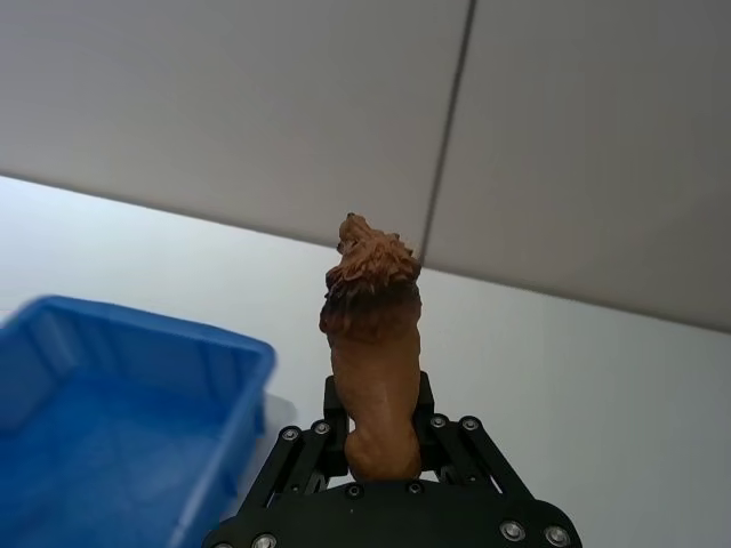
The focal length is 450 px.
Q: Find the depth of point column 432, row 518. (Unit: cm)
A: 10.4 centimetres
Q: Depth reading at point column 602, row 117 in cm?
A: 38.8 centimetres
Q: What's the distance from my viewpoint to point column 209, row 125 in cm?
A: 47.4 centimetres
Q: Estimate depth: point column 128, row 364. (Unit: cm)
A: 32.7 centimetres
